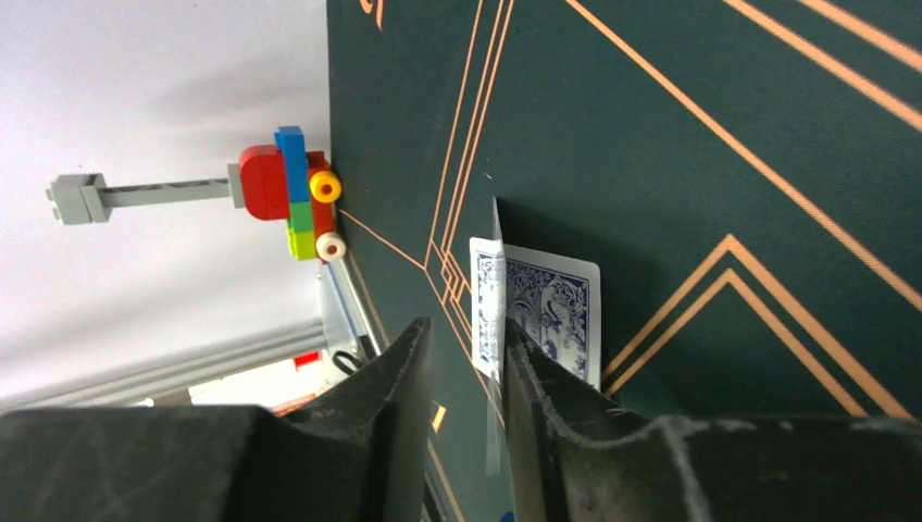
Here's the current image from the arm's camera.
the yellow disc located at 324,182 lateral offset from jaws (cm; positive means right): -13.0
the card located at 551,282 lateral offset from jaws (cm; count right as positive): 3.1
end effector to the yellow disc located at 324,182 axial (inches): 10.7
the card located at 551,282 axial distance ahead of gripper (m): 0.028
